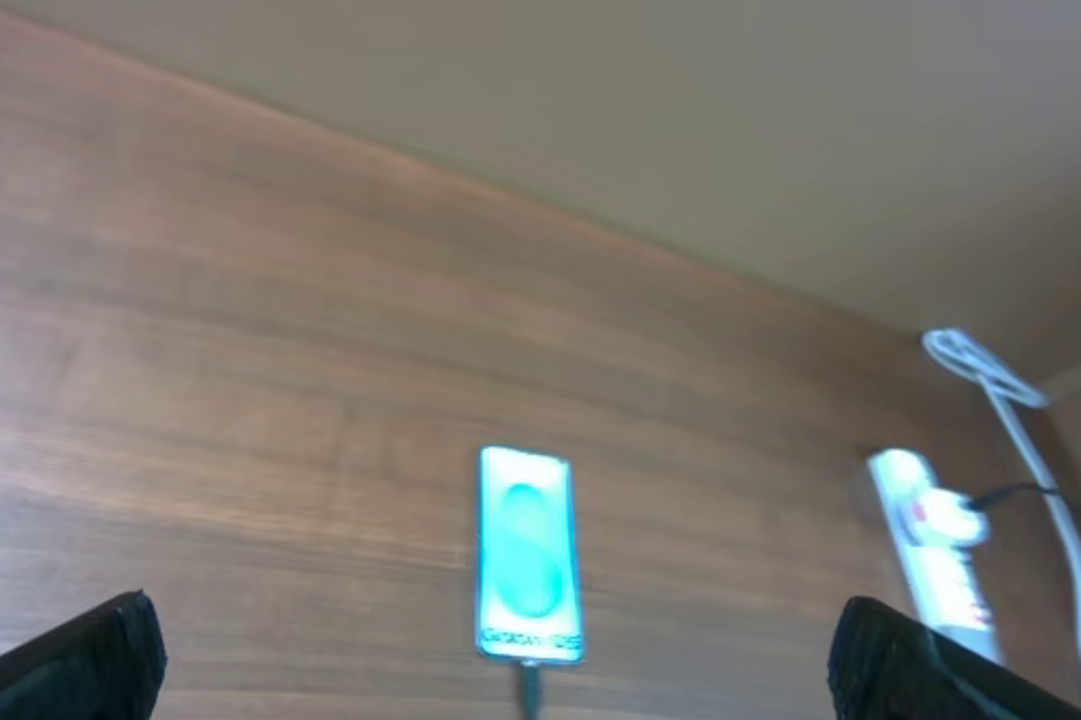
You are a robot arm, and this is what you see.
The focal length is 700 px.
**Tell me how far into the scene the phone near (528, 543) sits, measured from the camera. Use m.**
Approximately 0.468 m

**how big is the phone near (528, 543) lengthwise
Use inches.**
Approximately 5.6 in

